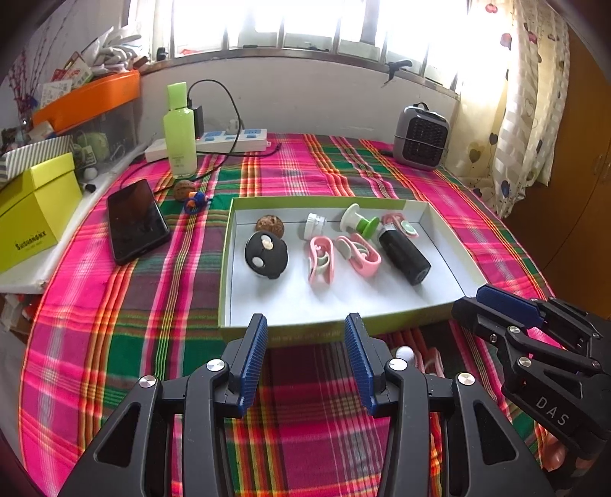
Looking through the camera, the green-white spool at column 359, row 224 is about 24 centimeters away.
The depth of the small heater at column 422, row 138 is 39 centimeters.
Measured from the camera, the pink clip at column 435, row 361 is 15 centimeters away.
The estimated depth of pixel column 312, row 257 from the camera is 21 centimeters.
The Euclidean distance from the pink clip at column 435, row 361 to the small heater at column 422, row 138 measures 43 centimeters.
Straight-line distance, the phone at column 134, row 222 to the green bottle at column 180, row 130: 15 centimeters.
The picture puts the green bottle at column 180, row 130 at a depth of 27 centimeters.
